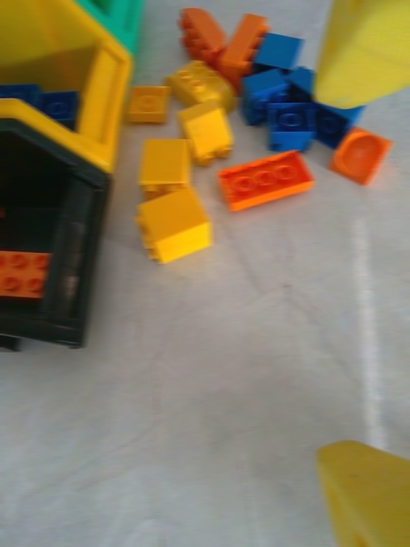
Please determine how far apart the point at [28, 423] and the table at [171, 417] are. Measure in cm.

The straight-line distance between the point at [28, 423] and the table at [171, 417] is 8.7 centimeters.

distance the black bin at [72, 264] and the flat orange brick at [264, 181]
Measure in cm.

In the real scene, the black bin at [72, 264] and the flat orange brick at [264, 181] are separated by 14.8 centimeters, point to point.

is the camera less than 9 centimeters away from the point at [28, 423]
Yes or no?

no

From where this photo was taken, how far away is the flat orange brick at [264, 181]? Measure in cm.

The estimated depth of the flat orange brick at [264, 181] from the camera is 25.1 centimeters.

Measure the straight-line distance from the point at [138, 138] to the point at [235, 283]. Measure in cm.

The point at [138, 138] and the point at [235, 283] are 15.3 centimeters apart.

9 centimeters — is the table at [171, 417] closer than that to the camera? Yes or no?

no

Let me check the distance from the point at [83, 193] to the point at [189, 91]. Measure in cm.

The Euclidean distance from the point at [83, 193] to the point at [189, 91] measures 13.2 centimeters.

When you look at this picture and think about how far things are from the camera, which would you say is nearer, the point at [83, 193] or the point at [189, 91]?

Between the point at [83, 193] and the point at [189, 91], the lens is nearest to the point at [83, 193].

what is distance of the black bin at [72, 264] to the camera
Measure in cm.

The depth of the black bin at [72, 264] is 20.0 centimeters.

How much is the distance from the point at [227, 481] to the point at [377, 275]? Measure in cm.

The estimated distance from the point at [377, 275] to the point at [227, 481] is 16.2 centimeters.

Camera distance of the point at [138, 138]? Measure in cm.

From the viewpoint of this photo, the point at [138, 138] is 28.2 centimeters away.

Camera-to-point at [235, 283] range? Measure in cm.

The point at [235, 283] lies at roughly 23.0 centimeters from the camera.

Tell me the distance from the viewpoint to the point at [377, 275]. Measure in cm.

The distance between the camera and the point at [377, 275] comes out to 22.8 centimeters.

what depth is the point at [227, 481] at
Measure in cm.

From where the picture was taken, the point at [227, 481] is about 18.6 centimeters away.

